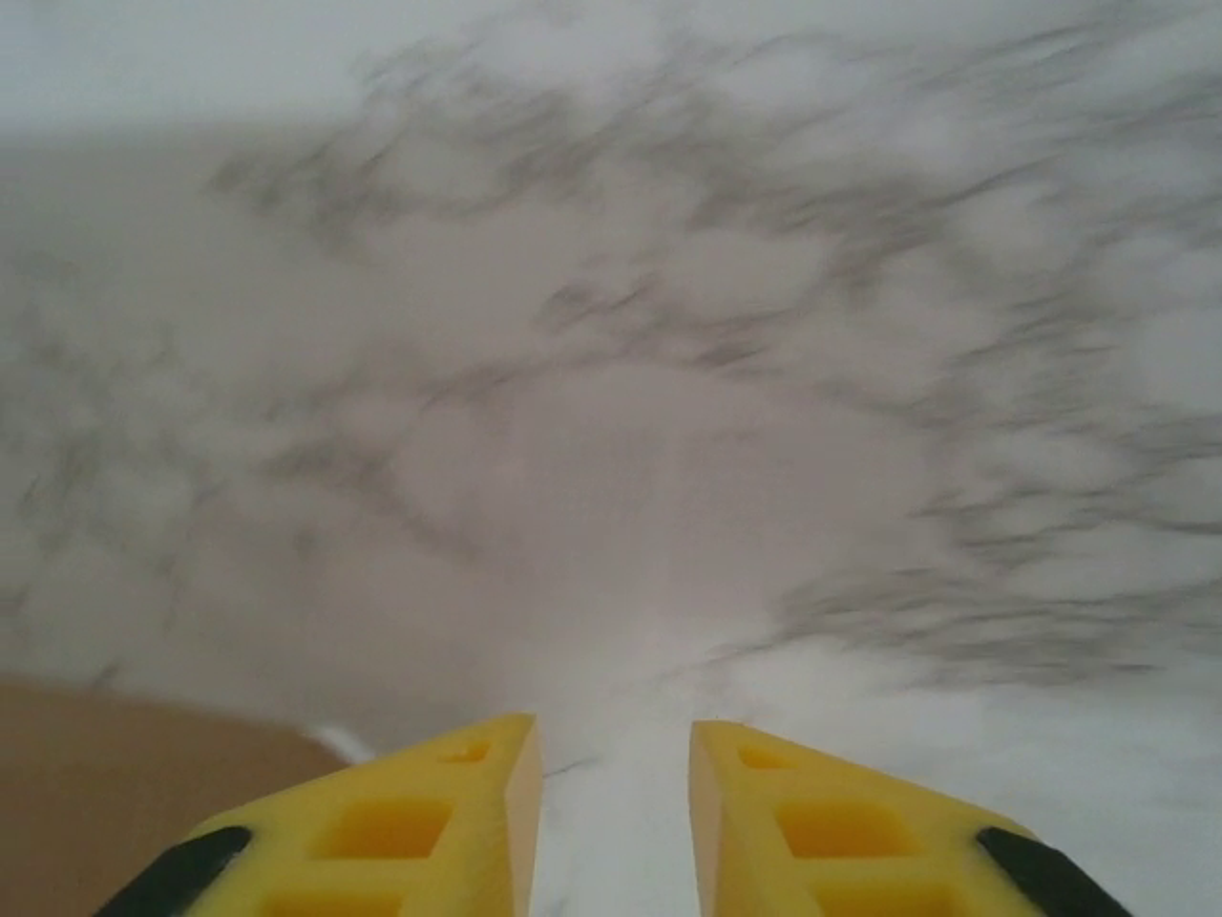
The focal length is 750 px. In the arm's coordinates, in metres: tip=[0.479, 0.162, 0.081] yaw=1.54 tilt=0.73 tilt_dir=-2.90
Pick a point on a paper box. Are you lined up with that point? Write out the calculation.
Paper box: pixel (115, 791)
Spot straight below the gripper: (692, 721)
Offset right in the picture ≈ -0.142 m
Offset up in the picture ≈ -0.019 m
Picture right, in the arm's axes = (cos(yaw), sin(yaw)) = (cos(1.54), sin(1.54)) = (0.031, 1.000)
Picture up, in the arm's axes = (-sin(yaw), cos(yaw)) = (-1.000, 0.031)
Move = offset right × picture right + offset up × picture up = -0.142 × (0.031, 1.000) + (-0.019) × (-1.000, 0.031) = (0.015, -0.143) m
Goal = tip + move = (0.479, 0.162) + (0.015, -0.143) = (0.494, 0.019) m
Length of the move = √(0.015² + (-0.143)²) = 0.144 m
Lined up (within 0.02 m)? 0.144 ≥ 0.02, so no
